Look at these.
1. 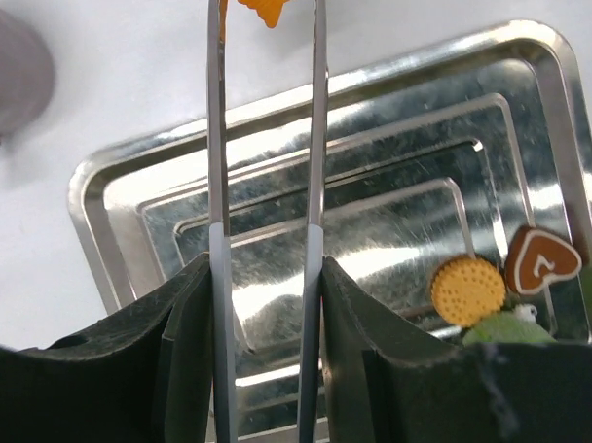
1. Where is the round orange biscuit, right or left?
Right.
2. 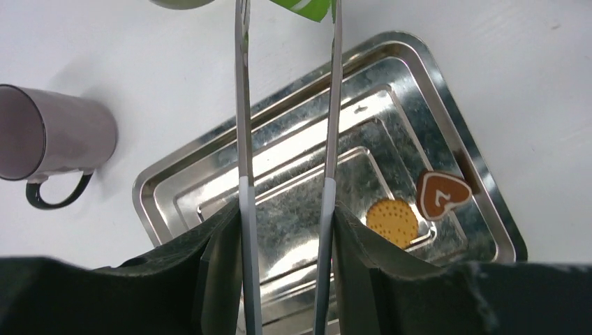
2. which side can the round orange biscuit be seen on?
Right.
